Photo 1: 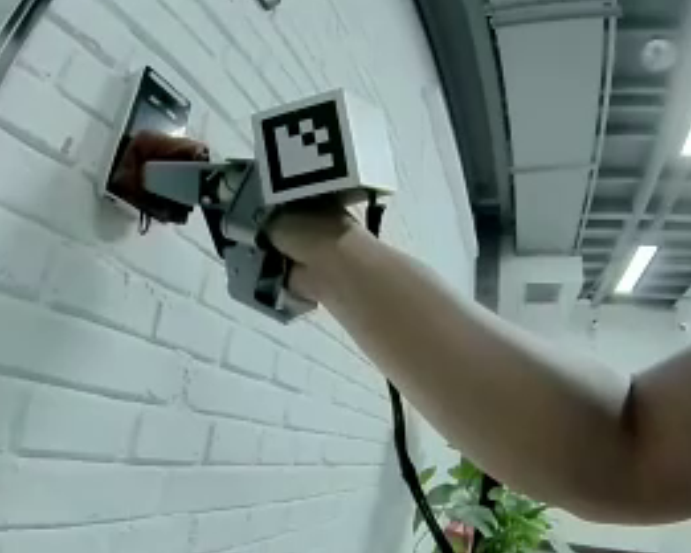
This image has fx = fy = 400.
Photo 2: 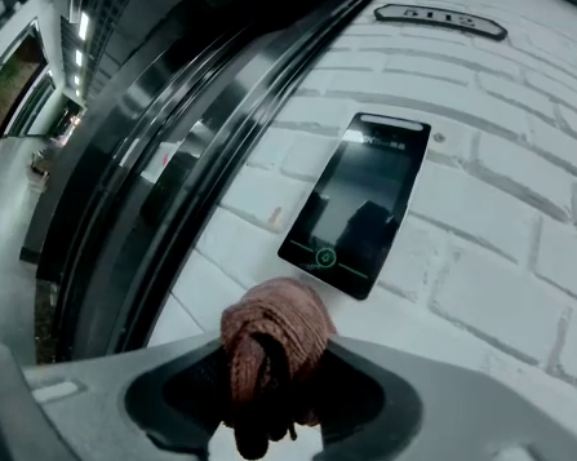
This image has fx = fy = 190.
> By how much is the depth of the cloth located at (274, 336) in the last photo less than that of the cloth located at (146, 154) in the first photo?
0.251 m.
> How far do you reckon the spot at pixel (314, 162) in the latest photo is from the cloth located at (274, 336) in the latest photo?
Approx. 0.173 m.
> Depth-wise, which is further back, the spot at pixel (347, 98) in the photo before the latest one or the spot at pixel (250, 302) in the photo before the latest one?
The spot at pixel (250, 302) in the photo before the latest one.
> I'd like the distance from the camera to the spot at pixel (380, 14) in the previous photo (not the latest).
Approx. 1.358 m.
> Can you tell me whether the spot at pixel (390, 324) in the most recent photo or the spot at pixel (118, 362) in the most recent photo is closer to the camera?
The spot at pixel (118, 362) in the most recent photo.
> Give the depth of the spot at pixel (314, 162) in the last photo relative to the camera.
Approx. 0.198 m.
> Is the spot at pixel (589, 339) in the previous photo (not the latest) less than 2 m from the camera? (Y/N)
N.
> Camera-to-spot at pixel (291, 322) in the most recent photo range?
Approx. 0.076 m.
